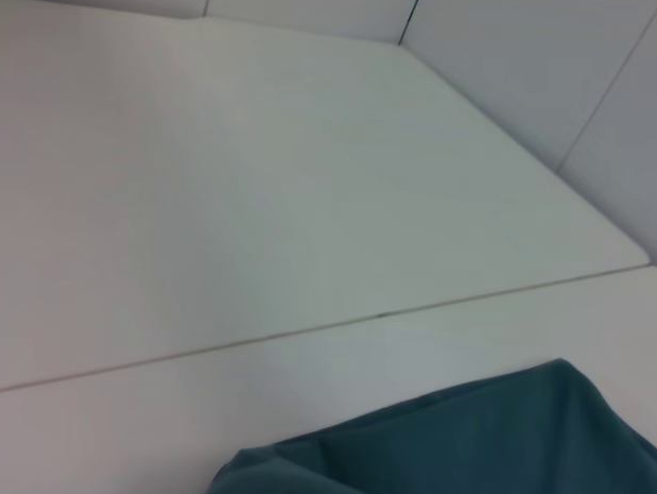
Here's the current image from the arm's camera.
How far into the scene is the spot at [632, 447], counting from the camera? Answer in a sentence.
Its depth is about 50.7 cm.

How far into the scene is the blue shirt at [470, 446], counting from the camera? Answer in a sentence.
Its depth is about 45.8 cm.

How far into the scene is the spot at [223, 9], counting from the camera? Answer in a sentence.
Its depth is about 91.4 cm.

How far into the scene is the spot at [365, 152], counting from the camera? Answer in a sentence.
Its depth is about 76.7 cm.

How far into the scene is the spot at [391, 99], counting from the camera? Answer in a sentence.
Its depth is about 92.1 cm.

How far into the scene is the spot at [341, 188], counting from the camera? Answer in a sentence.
Its depth is about 68.4 cm.

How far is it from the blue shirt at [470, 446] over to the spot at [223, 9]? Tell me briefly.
Close to 70.4 cm.

